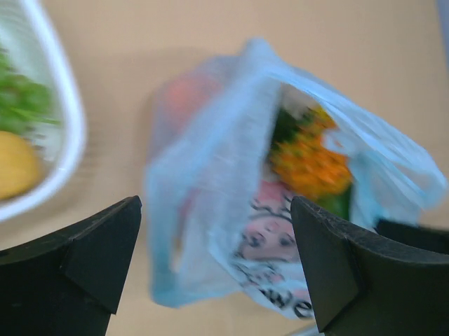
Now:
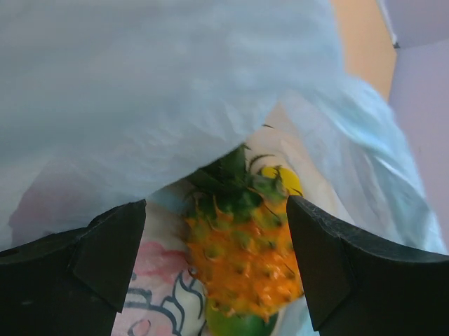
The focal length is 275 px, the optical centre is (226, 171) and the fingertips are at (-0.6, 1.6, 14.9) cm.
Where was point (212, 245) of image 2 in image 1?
[286, 164]
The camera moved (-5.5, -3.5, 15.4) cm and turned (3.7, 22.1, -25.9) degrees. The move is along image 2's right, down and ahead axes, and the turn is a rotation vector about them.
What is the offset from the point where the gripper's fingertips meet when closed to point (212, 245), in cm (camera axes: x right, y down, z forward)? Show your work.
In image 1: (286, 164)
Lens distortion: small
Without the rotation = (286, 164) rotated by (-3.7, -22.1, 25.9) degrees = (175, 184)
Parallax in y = 184 - 245 = -61 px
Pixels from centre = 184 - 171 = 13 px
Depth = (focal length * move down - pixels from centre * move ahead) / parallax = (275 * (-3.5) - 13 * 15.4) / (-61) = (-962.5 - 200.2) / (-61) = -1162.7 / (-61) = 19.1 cm
Right of the camera = (x - centre x) * depth / focal length = (212 - 226) * 19.1 / 275 = -1.0 cm
Down from the camera = (y - centre y) * depth / focal length = (245 - 171) * 19.1 / 275 = 5.1 cm
Offset = (right, down, depth) - fingertips = (-1.0, 5.1, 19.1) - (-0.6, 1.6, 14.9) = (-0.4, 3.5, 4.2) cm
Between the fingers? no
